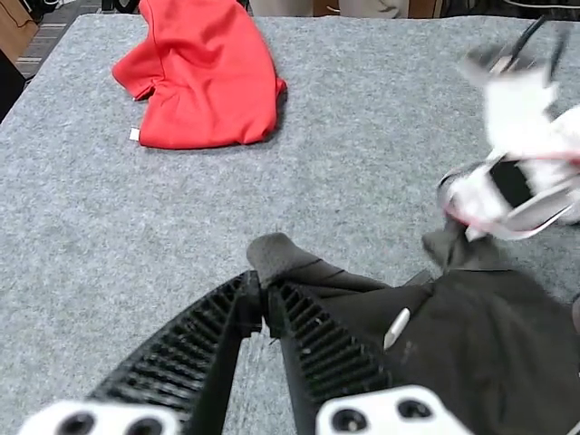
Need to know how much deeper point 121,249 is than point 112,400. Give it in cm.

~36.5 centimetres

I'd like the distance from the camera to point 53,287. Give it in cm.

~43.6 centimetres

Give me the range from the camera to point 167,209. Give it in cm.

~46.2 centimetres

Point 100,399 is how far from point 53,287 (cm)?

~41.3 centimetres

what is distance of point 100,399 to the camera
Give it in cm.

~8.0 centimetres

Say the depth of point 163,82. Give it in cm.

~56.1 centimetres

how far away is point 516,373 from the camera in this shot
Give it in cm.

~30.2 centimetres

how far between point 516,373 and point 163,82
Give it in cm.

~51.3 centimetres

